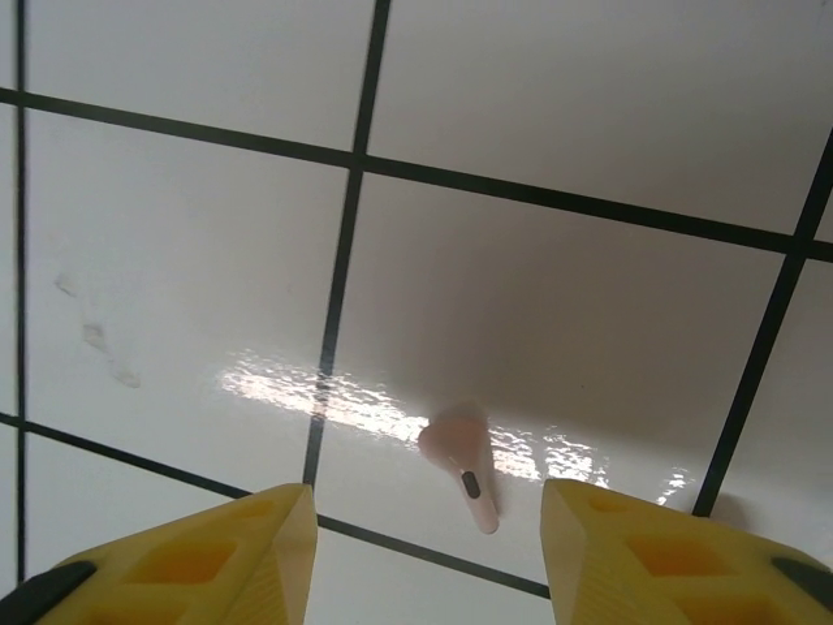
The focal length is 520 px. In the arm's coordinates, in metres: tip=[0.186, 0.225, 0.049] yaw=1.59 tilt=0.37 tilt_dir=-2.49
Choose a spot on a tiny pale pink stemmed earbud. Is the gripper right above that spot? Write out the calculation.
Tiny pale pink stemmed earbud: at (461, 464)
Spot straight below the gripper: (461, 426)
Offset right in the picture: about 0.000 m
Offset up in the picture: about -0.011 m
Picture right, in the arm's axes = (cos(yaw), sin(yaw)) = (cos(1.59), sin(1.59)) = (-0.019, 1.000)
Picture up, in the arm's axes = (-sin(yaw), cos(yaw)) = (-1.000, -0.019)
Move = offset right * picture right + offset up * picture up = 0.000 * (-0.019, 1.000) + (-0.011) * (-1.000, -0.019) = (0.011, 0.000) m
Goal = tip + move = (0.186, 0.225) + (0.011, 0.000) = (0.197, 0.225) m
Distance to move = sqrt(0.011^2 + 0.000^2) = 0.011 m
Lined up (within 0.02 m)? 0.011 < 0.02, so yes
